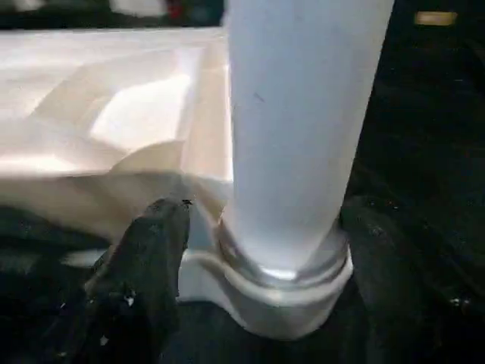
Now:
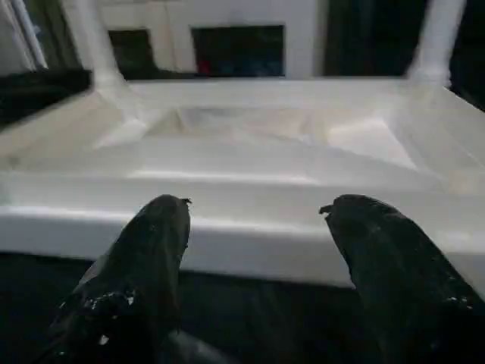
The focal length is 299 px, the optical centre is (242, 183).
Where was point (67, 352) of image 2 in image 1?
on the gripper
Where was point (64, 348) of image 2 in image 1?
on the gripper
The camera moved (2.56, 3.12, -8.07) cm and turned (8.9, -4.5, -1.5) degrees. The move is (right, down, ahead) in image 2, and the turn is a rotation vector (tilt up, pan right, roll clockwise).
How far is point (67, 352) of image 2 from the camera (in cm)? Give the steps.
In image 1: it moves with the camera, so can't triangulate
Estimated depth ≈ 4.7 cm
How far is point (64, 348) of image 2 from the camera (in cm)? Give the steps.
In image 1: it moves with the camera, so can't triangulate
Estimated depth ≈ 4.7 cm
